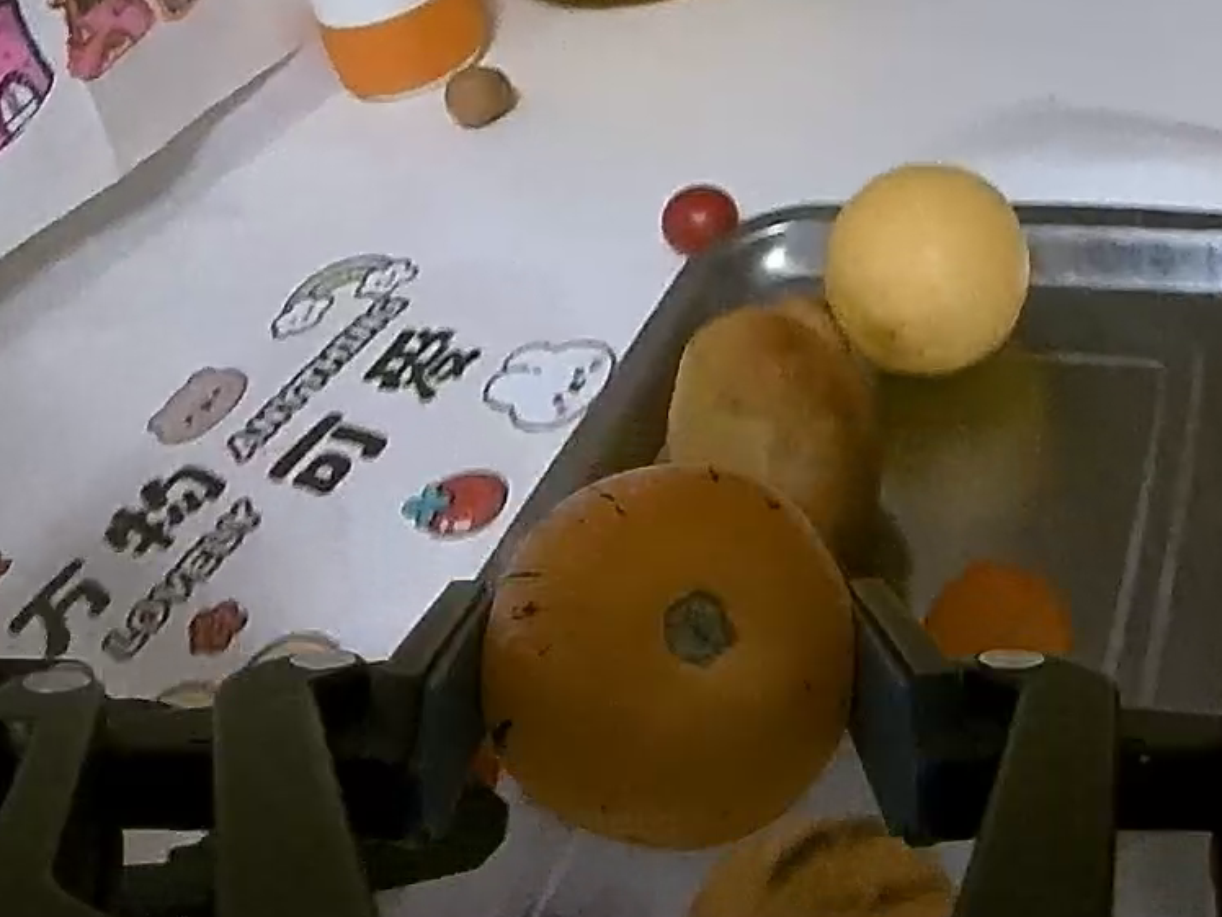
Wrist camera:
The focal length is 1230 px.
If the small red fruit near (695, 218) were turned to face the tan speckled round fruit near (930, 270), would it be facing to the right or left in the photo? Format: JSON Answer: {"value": "right"}
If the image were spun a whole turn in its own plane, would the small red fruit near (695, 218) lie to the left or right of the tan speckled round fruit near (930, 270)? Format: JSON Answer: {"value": "left"}
